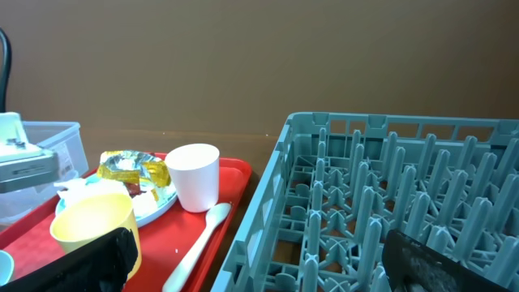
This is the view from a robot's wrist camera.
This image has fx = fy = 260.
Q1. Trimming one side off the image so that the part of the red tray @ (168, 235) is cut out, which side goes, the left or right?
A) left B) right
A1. A

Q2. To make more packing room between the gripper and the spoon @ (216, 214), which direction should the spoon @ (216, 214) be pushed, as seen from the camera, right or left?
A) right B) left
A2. B

